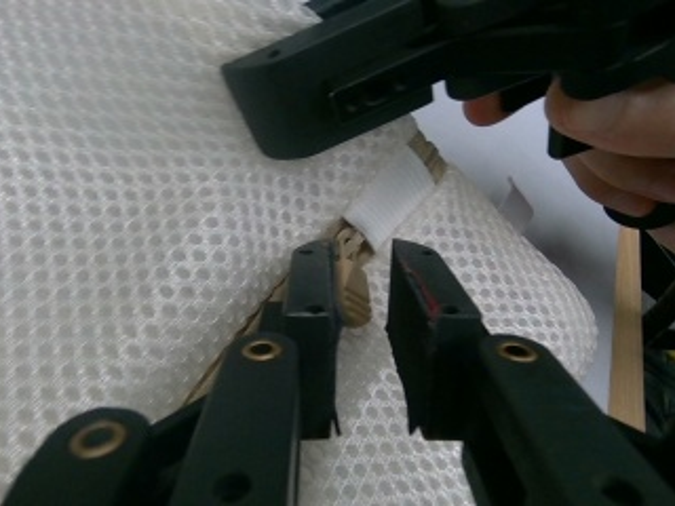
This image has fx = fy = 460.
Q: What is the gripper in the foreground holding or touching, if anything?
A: Its jaws are at a small tan zipper pull on the white mesh item, though they don't look closed on it.
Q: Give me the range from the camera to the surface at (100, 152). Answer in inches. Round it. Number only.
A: 4
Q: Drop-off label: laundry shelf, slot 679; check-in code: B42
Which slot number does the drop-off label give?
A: The drop-off label gives slot 679.
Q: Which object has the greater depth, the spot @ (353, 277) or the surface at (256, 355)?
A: spot @ (353, 277)
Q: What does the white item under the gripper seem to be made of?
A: It seems to be made of a white mesh fabric with a honeycomb-like pattern of small holes.
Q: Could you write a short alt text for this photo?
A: Black gripper jaws reach for a tan zipper pull on a white mesh item while a hand holds another black tool nearby.
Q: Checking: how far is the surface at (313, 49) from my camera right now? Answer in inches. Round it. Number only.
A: 3
